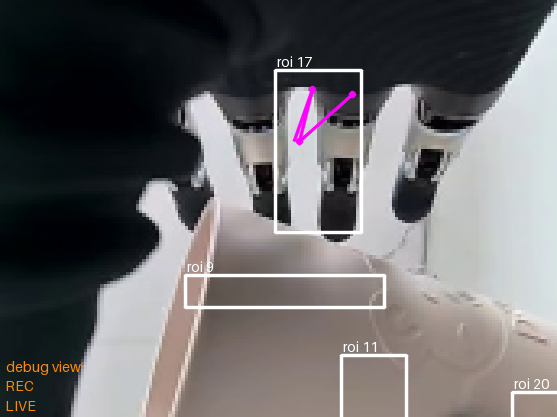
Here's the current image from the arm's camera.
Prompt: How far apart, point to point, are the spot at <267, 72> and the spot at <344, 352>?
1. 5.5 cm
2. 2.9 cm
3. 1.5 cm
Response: 1.

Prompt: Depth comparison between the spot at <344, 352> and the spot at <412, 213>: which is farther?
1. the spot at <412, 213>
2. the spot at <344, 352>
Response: 1.

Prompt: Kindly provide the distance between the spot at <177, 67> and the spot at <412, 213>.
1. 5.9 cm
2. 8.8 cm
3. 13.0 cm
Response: 3.

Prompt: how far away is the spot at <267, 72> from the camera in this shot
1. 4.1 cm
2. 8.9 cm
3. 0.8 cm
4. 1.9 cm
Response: 2.

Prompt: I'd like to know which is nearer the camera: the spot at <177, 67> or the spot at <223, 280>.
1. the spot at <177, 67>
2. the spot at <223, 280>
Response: 1.

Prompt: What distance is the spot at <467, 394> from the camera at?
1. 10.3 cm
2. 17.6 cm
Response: 1.

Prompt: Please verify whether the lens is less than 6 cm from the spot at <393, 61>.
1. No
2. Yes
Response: 1.

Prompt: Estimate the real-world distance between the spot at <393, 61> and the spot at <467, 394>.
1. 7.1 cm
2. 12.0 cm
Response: 1.

